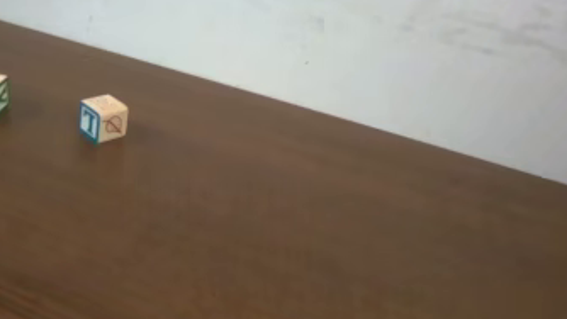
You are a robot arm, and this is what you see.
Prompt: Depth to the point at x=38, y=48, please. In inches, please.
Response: 24

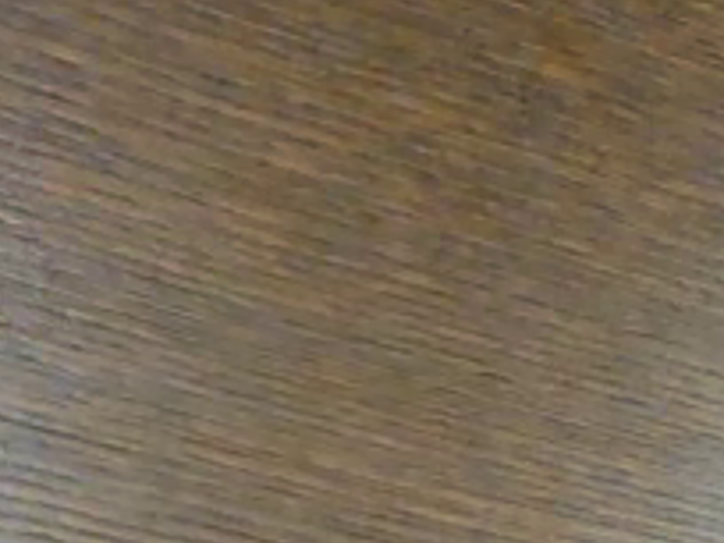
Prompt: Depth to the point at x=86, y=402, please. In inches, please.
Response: 6

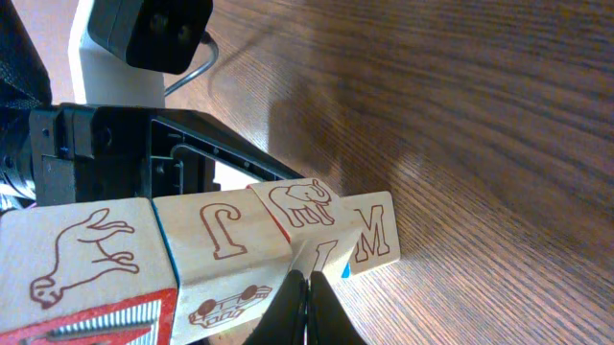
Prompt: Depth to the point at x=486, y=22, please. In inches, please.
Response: 4

